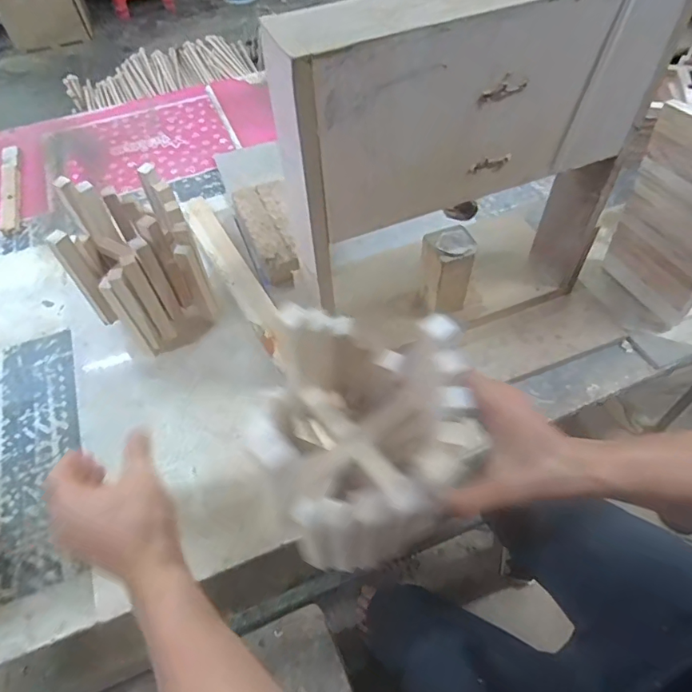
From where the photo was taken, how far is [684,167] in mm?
589

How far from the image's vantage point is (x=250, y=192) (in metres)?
0.868

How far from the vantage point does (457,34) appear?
373 millimetres

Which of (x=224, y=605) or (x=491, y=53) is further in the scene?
(x=224, y=605)

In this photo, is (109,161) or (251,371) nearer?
(251,371)

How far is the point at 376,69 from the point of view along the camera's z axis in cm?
36.6

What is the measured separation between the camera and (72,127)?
1.098 meters

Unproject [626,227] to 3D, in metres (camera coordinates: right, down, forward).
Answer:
(0.413, -0.175, 0.708)

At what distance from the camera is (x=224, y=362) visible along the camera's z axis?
70.6cm

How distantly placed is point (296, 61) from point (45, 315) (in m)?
0.650

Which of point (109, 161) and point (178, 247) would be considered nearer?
point (178, 247)

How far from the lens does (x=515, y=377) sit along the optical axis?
26.10 inches

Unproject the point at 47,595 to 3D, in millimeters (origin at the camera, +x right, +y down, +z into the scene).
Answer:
(-338, 283, 545)

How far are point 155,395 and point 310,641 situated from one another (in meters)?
0.425

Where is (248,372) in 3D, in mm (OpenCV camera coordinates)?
(-141, 38, 692)

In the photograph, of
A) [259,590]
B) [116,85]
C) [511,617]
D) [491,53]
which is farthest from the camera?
[116,85]

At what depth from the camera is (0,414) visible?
679 millimetres

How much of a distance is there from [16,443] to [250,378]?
0.323 metres

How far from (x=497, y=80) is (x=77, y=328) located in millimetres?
681

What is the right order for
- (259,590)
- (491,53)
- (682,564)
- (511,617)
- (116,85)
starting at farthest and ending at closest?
(116,85) > (259,590) > (511,617) > (682,564) > (491,53)

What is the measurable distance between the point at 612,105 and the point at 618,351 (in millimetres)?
344

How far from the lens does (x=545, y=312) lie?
2.425 ft

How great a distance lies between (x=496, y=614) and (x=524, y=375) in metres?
0.624
